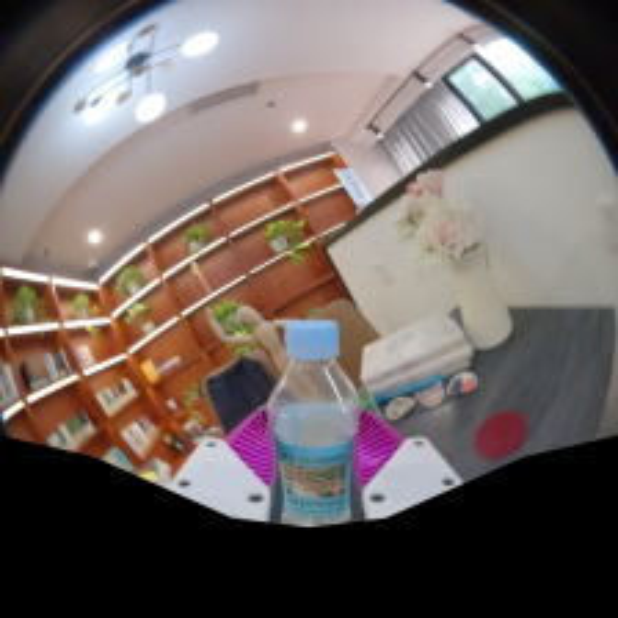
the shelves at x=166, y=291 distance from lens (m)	2.1
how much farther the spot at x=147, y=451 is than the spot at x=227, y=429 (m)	0.6
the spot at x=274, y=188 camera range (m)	2.5
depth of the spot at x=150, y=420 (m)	2.0
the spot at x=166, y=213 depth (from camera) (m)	2.1
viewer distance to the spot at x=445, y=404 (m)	0.4
